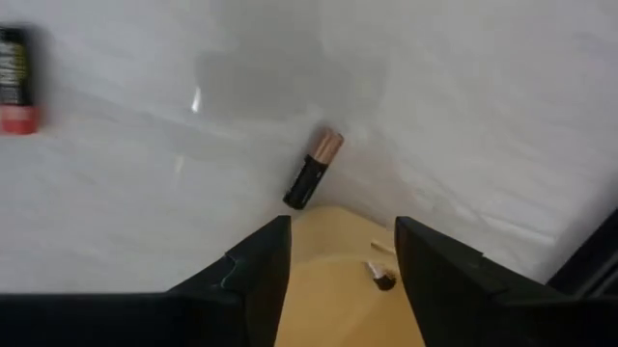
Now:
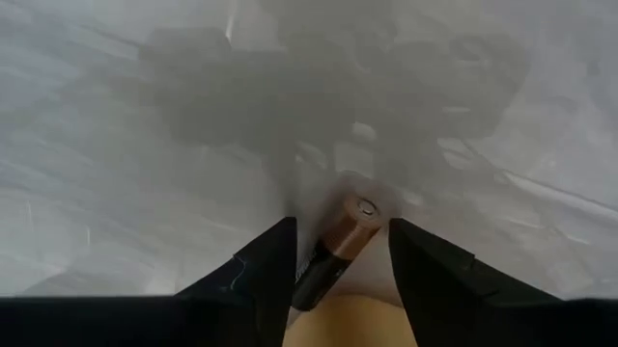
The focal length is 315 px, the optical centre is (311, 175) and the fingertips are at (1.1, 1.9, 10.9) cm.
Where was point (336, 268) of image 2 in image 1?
[316, 171]
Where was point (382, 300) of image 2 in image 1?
[349, 210]
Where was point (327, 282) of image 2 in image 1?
[311, 182]
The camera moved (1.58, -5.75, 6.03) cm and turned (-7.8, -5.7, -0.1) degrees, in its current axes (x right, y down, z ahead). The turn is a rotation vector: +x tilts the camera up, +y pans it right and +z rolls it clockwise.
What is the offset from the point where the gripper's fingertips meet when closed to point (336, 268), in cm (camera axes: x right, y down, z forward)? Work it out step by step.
Match in image 1: (316, 171)
Lens distortion: small
With the camera's turn undone = (316, 171) rotated by (7.8, 5.7, 0.1) degrees = (348, 128)
Disparity in y = 128 - 268 = -140 px
Pixels from centre = 128 - 175 = -47 px
Depth = (focal length * move down - pixels from centre * move ahead) / disparity = (315 * (-5.75) - (-47) * 6.03) / (-140) = (-1811.25 - (-283.41)) / (-140) = -1527.84 / (-140) = 10.9 cm
Right of the camera = (x - centre x) * depth / focal length = (336 - 311) * 10.9 / 315 = 0.9 cm
Down from the camera = (y - centre y) * depth / focal length = (268 - 175) * 10.9 / 315 = 3.2 cm
Offset = (right, down, depth) - fingertips = (0.9, 3.2, 10.9) - (1.1, 1.9, 10.9) = (-0.2, 1.3, 0.0) cm
Between the fingers? maybe
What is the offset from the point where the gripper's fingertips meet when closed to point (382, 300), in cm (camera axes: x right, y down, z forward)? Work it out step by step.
Match in image 1: (349, 210)
Lens distortion: small
With the camera's turn undone = (349, 210) rotated by (7.8, 5.7, 0.1) degrees = (381, 167)
Disparity in y = 167 - 300 = -133 px
Pixels from centre = 167 - 175 = -8 px
Depth = (focal length * move down - pixels from centre * move ahead) / disparity = (315 * (-5.75) - (-8) * 6.03) / (-133) = (-1811.25 - (-48.24)) / (-133) = -1763.01 / (-133) = 13.3 cm
Right of the camera = (x - centre x) * depth / focal length = (382 - 311) * 13.3 / 315 = 3.0 cm
Down from the camera = (y - centre y) * depth / focal length = (300 - 175) * 13.3 / 315 = 5.3 cm
Offset = (right, down, depth) - fingertips = (3.0, 5.3, 13.3) - (1.1, 1.9, 10.9) = (1.9, 3.4, 2.4) cm
Between the fingers? no
